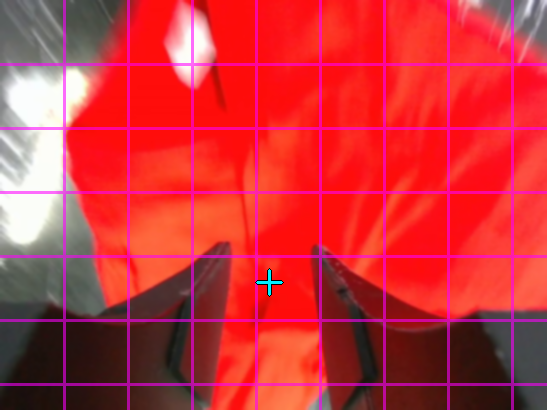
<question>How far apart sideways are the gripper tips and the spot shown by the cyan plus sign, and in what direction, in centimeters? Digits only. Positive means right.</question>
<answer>-0.3</answer>
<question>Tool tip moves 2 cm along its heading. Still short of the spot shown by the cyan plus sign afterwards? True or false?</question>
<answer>True</answer>
